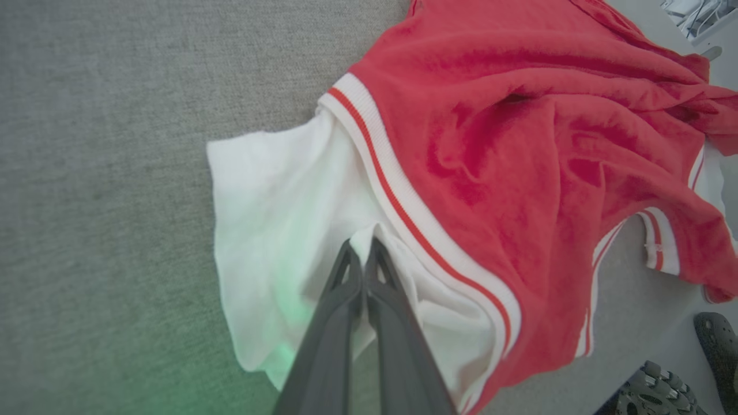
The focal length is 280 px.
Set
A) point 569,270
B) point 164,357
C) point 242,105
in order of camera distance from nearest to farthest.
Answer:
point 164,357 → point 242,105 → point 569,270

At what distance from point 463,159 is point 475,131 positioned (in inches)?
0.71

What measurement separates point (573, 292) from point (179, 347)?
18.0 centimetres

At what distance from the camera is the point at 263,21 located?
13.0cm

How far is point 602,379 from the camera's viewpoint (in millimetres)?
159

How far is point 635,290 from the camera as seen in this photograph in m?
0.18

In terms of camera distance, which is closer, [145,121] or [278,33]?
[145,121]

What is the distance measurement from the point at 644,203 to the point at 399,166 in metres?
0.18

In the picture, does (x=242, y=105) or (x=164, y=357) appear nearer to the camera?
(x=164, y=357)

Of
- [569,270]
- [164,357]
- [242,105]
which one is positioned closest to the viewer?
[164,357]

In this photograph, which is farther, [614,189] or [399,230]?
[614,189]

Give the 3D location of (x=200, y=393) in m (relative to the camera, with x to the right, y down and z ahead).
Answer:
(-0.056, 0.065, 0.091)

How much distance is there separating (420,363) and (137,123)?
121mm

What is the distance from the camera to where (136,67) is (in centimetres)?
10.4

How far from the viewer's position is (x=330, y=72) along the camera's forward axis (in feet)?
0.45

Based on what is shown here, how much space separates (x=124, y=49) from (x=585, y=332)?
0.834ft

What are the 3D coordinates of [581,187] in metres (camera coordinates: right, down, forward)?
(0.121, -0.007, 0.156)

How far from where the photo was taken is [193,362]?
0.09 m

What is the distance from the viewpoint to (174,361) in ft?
0.30

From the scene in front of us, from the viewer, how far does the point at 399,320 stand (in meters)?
0.07

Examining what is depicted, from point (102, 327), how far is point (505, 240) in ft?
0.52

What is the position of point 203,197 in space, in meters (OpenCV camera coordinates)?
(-0.060, -0.001, 0.103)

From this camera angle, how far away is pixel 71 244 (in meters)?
0.09
